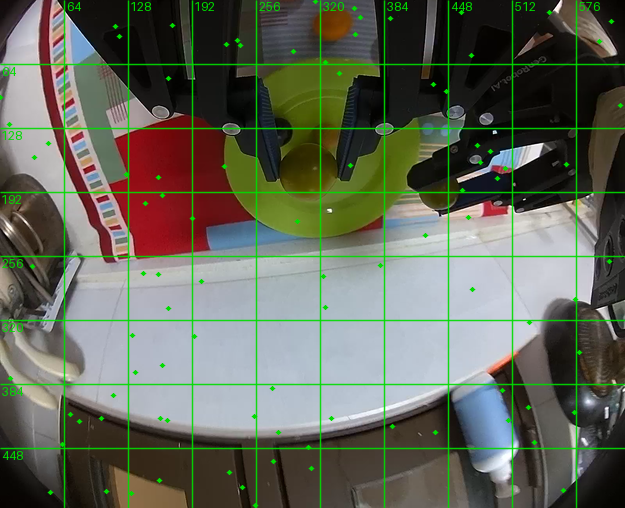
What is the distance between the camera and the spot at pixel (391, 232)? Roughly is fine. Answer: The image puts the spot at pixel (391, 232) at a depth of 330 mm.
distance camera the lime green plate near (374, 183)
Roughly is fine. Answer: The lime green plate near (374, 183) sits 288 mm from the camera.
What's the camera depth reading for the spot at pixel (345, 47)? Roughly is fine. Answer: In camera coordinates, the spot at pixel (345, 47) has a depth of 181 mm.
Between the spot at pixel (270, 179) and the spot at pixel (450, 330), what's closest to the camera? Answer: When the spot at pixel (270, 179) and the spot at pixel (450, 330) are compared by distance to the camera, the closer is the spot at pixel (270, 179).
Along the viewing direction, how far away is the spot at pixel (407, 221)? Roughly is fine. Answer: The image puts the spot at pixel (407, 221) at a depth of 332 mm.
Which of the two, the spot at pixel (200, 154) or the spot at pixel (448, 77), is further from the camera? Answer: Measured from the camera, the farther of the spot at pixel (200, 154) and the spot at pixel (448, 77) is the spot at pixel (200, 154).
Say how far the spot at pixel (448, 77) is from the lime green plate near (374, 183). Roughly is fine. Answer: The spot at pixel (448, 77) and the lime green plate near (374, 183) are 240 mm apart.
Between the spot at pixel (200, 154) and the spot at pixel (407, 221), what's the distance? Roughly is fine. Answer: Going straight from the spot at pixel (200, 154) to the spot at pixel (407, 221) covers 291 mm.
